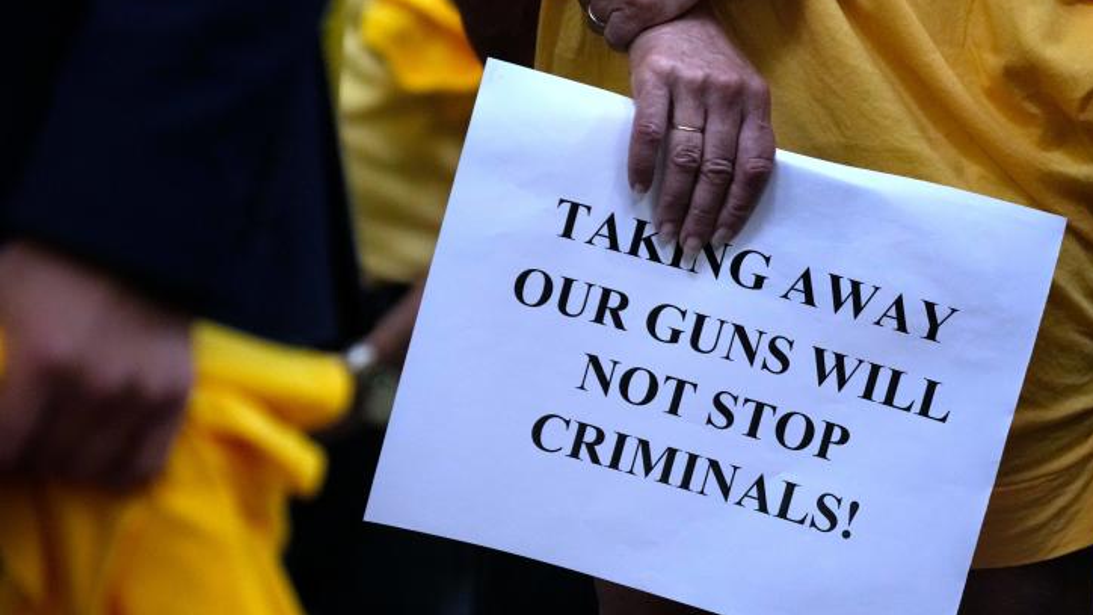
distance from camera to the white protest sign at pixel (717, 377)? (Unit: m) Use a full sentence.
From the lens, the white protest sign at pixel (717, 377) is about 1.595 meters away.
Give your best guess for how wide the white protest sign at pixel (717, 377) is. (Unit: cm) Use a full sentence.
Side to side, the width of the white protest sign at pixel (717, 377) is about 28.3 centimeters.
